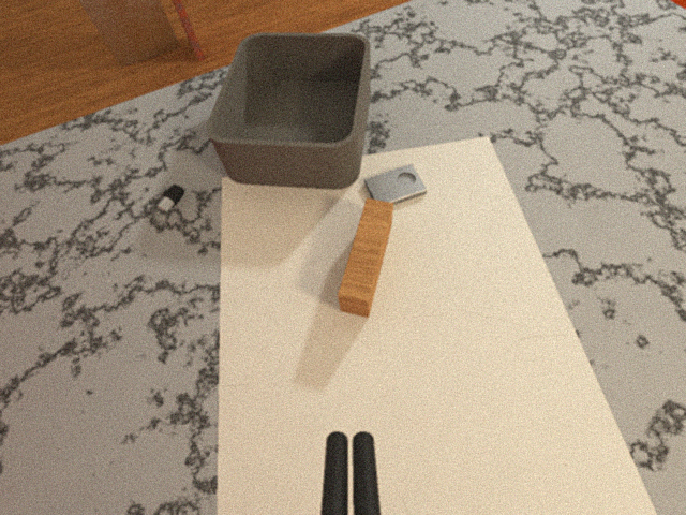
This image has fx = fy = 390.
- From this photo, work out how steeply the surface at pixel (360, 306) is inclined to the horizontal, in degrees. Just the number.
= 90
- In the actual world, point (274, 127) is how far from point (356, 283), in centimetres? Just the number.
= 29
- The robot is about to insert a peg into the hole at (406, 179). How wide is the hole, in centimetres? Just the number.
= 2
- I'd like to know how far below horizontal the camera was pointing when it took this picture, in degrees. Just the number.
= 61
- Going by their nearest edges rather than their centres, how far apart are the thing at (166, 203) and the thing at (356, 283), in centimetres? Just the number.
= 24
